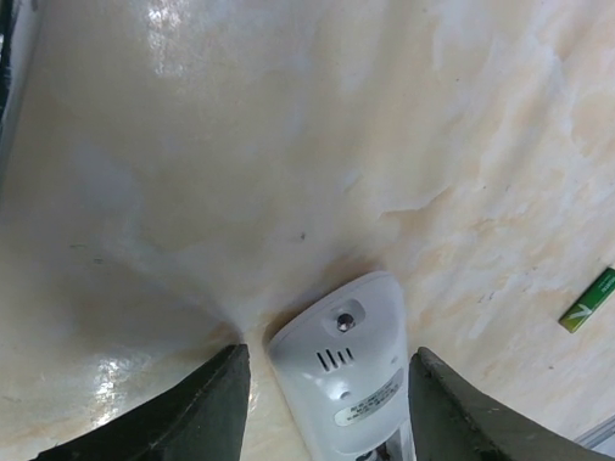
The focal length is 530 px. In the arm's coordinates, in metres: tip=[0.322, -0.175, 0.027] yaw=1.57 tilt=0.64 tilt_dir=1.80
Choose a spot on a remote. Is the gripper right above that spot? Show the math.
Remote: at (347, 365)
Spot straight below the gripper: (318, 355)
Error right in the picture ≈ 0.008 m
Error up in the picture ≈ -0.005 m
Picture right, in the arm's axes = (cos(yaw), sin(yaw)) = (cos(1.57), sin(1.57)) = (0.001, 1.000)
Picture up, in the arm's axes = (-sin(yaw), cos(yaw)) = (-1.000, 0.001)
Move = error right × picture right + error up × picture up = 0.008 × (0.001, 1.000) + (-0.005) × (-1.000, 0.001) = (0.005, 0.008) m
Target = tip + move = (0.322, -0.175) + (0.005, 0.008) = (0.327, -0.167) m
Length of the move = √(0.005² + 0.008²) = 0.009 m
Lined up (within 0.02 m)? 0.009 < 0.02, so yes
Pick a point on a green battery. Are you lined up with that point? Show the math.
Green battery: at (592, 299)
Spot straight below the gripper: (318, 355)
Error right in the picture ≈ 0.198 m
Error up in the picture ≈ -0.090 m, ignoring height (the point only appears above the landing spot because of the viewpoint)
Picture right, in the arm's axes = (cos(yaw), sin(yaw)) = (cos(1.57), sin(1.57)) = (0.001, 1.000)
Picture up, in the arm's axes = (-sin(yaw), cos(yaw)) = (-1.000, 0.001)
Move = error right × picture right + error up × picture up = 0.198 × (0.001, 1.000) + (-0.090) × (-1.000, 0.001) = (0.090, 0.198) m
Target = tip + move = (0.322, -0.175) + (0.090, 0.198) = (0.412, 0.023) m
Length of the move = √(0.090² + 0.198²) = 0.217 m
Lined up (within 0.02 m)? 0.217 ≥ 0.02, so no
